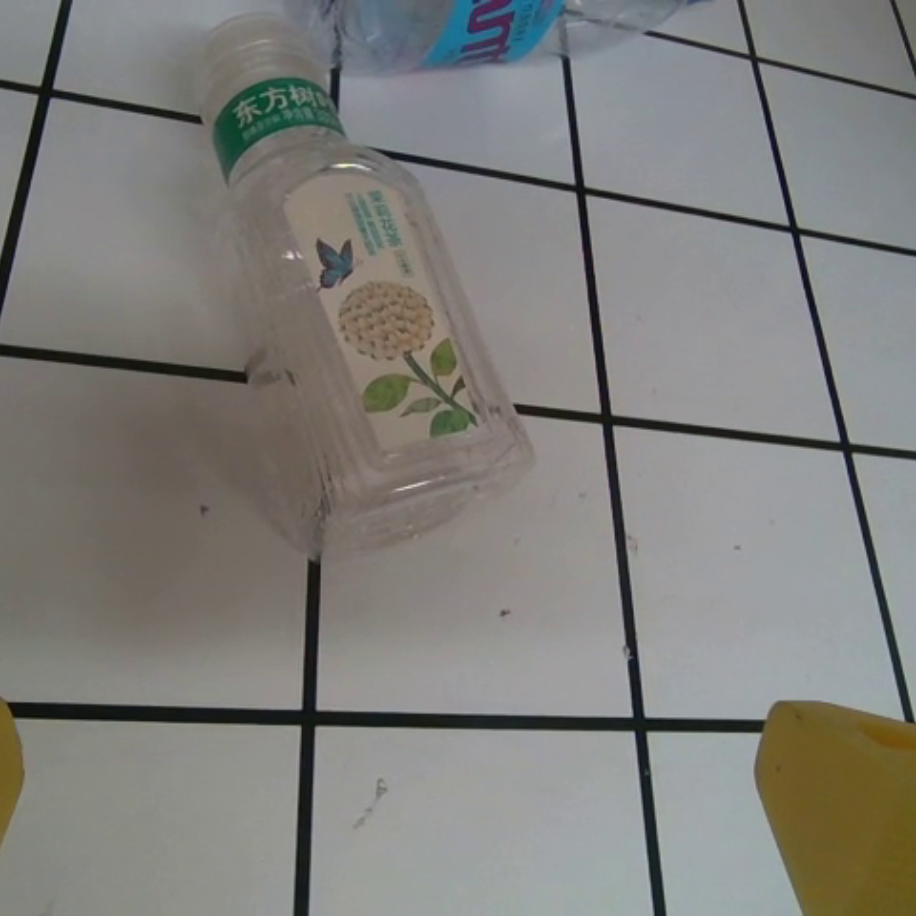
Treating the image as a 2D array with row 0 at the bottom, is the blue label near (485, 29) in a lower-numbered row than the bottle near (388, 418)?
no
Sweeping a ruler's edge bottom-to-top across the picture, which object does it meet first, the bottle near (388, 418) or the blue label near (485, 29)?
the bottle
